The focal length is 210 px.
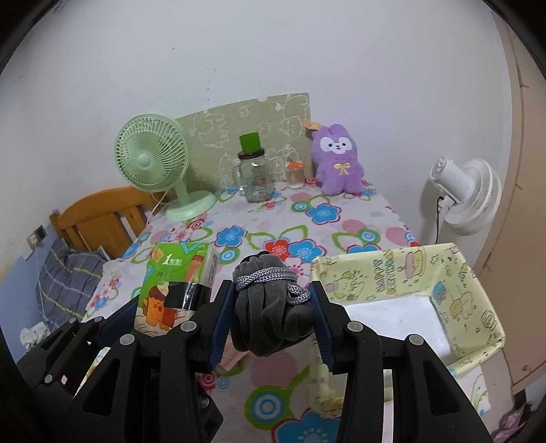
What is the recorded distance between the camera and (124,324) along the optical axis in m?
0.108

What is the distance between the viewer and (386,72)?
1.452ft

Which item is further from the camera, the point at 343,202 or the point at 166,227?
the point at 166,227

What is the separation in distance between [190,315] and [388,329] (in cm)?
23.7

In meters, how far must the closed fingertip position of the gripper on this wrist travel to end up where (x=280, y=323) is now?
0.033

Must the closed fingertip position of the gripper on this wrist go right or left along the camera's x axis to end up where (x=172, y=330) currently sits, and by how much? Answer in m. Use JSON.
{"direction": "left", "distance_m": 0.041}

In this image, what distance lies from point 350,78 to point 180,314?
701mm

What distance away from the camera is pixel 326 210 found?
490 mm

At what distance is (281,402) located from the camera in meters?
0.180

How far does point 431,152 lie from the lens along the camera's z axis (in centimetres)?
57.4

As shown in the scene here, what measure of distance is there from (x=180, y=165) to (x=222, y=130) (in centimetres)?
21.6

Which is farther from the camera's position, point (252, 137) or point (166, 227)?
point (166, 227)

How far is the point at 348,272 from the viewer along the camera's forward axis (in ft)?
0.738

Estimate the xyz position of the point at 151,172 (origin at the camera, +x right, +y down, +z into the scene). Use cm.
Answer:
(-29.5, -14.9, 44.2)

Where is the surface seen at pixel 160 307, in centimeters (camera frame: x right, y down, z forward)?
(-7.1, 4.8, 11.6)

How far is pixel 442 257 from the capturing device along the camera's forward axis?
0.204 meters

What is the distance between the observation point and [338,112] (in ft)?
1.793

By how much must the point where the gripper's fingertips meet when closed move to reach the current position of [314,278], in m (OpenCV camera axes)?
(0.041, 0.008, 0.070)

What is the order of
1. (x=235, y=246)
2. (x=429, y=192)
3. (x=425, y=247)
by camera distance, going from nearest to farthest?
(x=425, y=247), (x=235, y=246), (x=429, y=192)

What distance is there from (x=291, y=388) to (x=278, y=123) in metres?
0.645

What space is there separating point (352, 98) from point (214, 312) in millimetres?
680

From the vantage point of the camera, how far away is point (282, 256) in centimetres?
38.4

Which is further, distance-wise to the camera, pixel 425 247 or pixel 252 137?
pixel 252 137

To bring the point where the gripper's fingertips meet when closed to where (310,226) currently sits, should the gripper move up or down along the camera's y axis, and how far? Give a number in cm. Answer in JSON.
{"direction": "up", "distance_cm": 5.2}

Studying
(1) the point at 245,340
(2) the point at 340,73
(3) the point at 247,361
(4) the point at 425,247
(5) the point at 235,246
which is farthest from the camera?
(2) the point at 340,73

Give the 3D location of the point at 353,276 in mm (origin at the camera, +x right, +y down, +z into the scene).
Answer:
(95, 50, 228)

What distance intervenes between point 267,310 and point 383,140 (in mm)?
704
